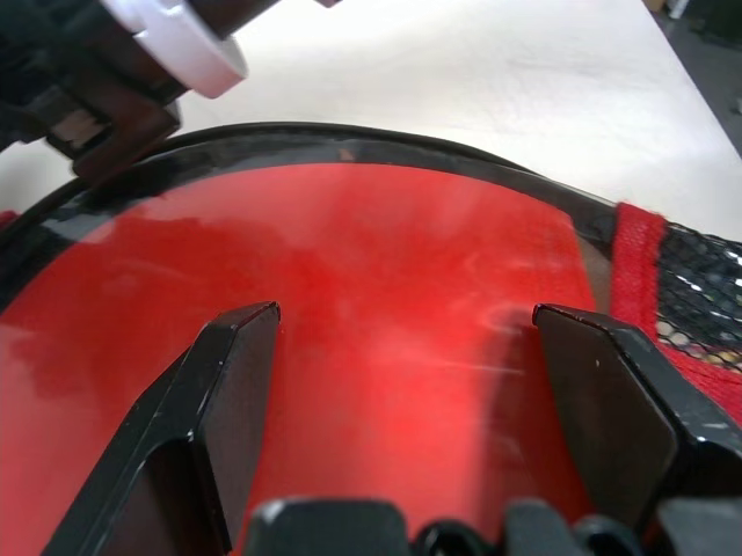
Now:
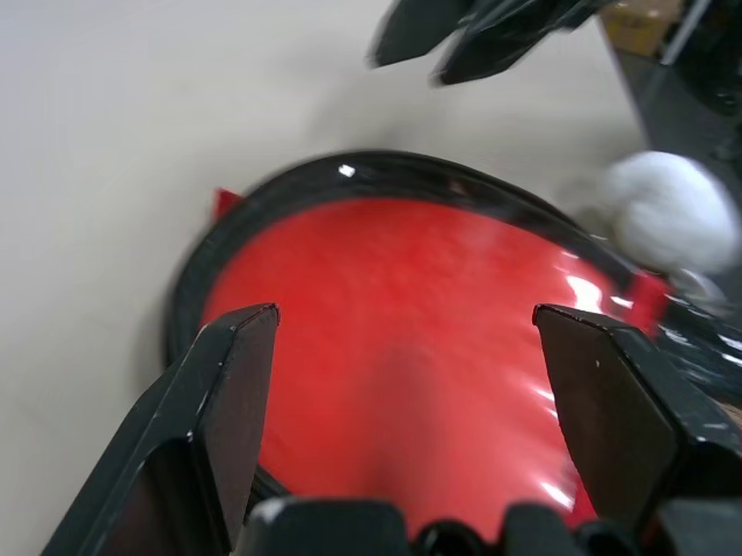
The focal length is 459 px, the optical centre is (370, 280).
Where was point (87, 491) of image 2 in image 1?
on the gripper
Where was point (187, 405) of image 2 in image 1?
on the gripper
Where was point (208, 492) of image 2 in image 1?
on the gripper
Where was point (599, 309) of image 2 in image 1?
hidden
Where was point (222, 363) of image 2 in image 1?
on the gripper
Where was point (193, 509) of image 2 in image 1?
on the gripper
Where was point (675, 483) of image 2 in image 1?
on the gripper
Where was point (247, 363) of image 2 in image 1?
on the gripper
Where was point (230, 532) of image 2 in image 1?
on the gripper
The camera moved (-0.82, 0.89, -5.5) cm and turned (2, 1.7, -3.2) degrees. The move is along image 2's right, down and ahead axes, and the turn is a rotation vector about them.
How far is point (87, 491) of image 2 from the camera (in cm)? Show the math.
Same point in image 1: it moves with the camera, so can't triangulate
Estimated depth ~ 5.5 cm
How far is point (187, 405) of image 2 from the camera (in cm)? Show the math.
Same point in image 1: it moves with the camera, so can't triangulate
Estimated depth ~ 6.2 cm
